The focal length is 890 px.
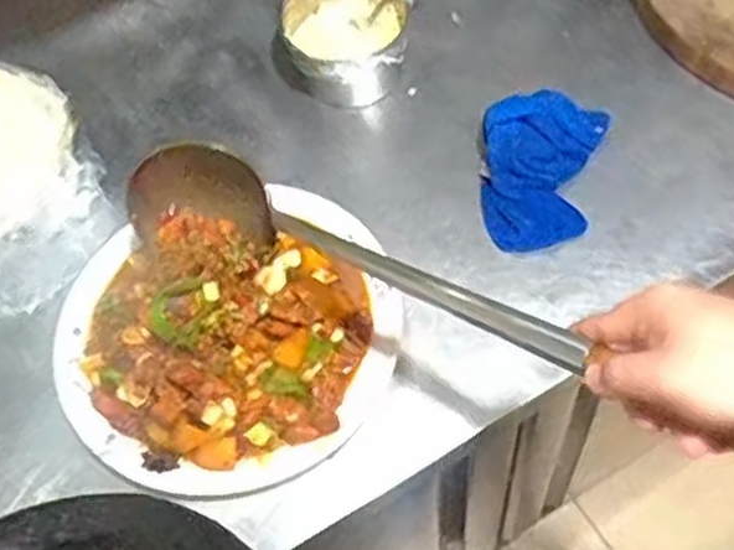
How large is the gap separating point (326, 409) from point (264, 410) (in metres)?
0.051

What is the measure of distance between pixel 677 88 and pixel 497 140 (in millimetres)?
227

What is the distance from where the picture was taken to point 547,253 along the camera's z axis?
0.838m

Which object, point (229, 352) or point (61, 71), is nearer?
point (229, 352)

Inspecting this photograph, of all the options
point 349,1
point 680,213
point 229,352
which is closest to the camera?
point 229,352

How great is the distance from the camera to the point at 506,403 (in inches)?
29.58

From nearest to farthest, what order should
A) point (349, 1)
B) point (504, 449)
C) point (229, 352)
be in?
point (229, 352) → point (349, 1) → point (504, 449)

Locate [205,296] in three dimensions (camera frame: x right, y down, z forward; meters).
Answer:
(-0.133, 0.018, 0.741)

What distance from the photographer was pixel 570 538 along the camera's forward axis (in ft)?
4.836

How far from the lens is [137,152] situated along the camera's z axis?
947 millimetres

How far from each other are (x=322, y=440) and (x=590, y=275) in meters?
0.291

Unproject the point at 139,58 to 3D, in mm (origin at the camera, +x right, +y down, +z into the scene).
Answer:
(-253, -241, 1008)

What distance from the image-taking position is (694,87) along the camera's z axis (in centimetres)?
93.1

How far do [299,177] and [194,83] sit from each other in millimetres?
189

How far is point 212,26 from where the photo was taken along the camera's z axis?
103.9 cm

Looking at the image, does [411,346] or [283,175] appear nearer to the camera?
[411,346]

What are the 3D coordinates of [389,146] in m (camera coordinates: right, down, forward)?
(0.024, -0.135, 0.939)

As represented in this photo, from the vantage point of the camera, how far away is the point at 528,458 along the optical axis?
1309mm

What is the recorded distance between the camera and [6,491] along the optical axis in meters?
0.767

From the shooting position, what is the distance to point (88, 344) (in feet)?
2.620

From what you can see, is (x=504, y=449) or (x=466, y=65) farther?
(x=504, y=449)

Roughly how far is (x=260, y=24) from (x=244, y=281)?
0.411 meters

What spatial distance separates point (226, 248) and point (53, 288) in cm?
19.4
